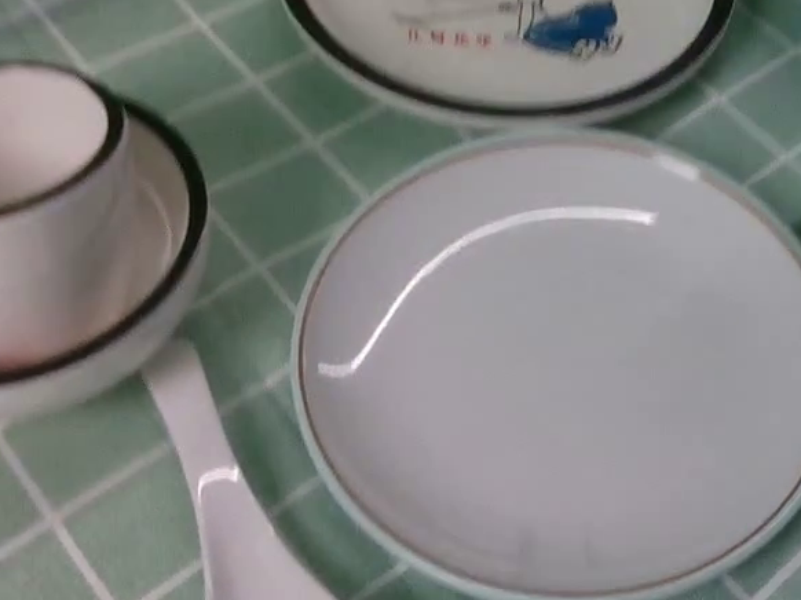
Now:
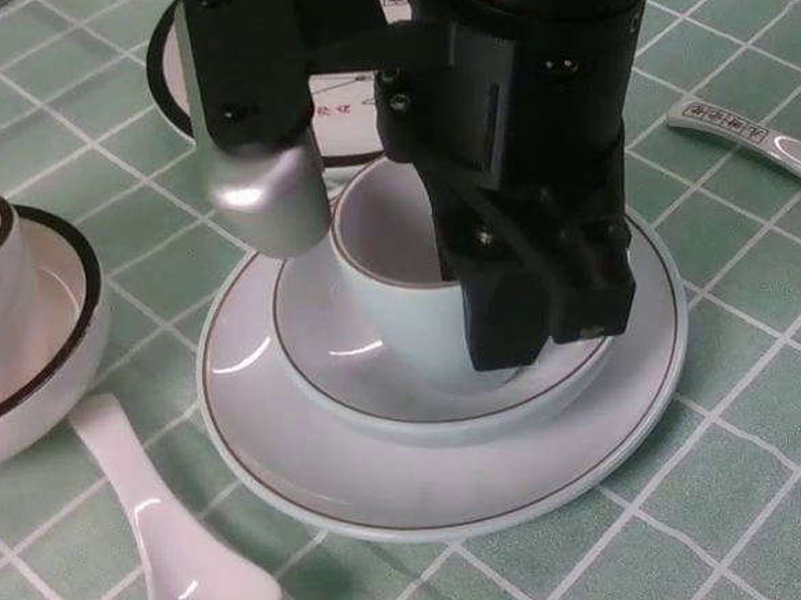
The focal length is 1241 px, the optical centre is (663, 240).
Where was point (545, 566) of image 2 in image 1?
out of view
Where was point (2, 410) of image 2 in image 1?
[75, 357]
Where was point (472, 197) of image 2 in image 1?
moved
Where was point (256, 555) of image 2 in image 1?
[329, 576]
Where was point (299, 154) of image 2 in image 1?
moved
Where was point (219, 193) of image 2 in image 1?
moved
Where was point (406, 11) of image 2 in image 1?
moved
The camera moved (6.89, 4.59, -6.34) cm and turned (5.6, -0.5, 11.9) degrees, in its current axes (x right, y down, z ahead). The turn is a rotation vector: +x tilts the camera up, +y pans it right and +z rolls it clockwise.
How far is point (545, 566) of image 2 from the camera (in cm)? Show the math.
Match in image 1: out of view, so can't triangulate
Depth by eye: about 42.2 cm
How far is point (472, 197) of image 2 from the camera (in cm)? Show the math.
Match in image 1: it moved, so can't triangulate
Depth by eye: about 34.2 cm
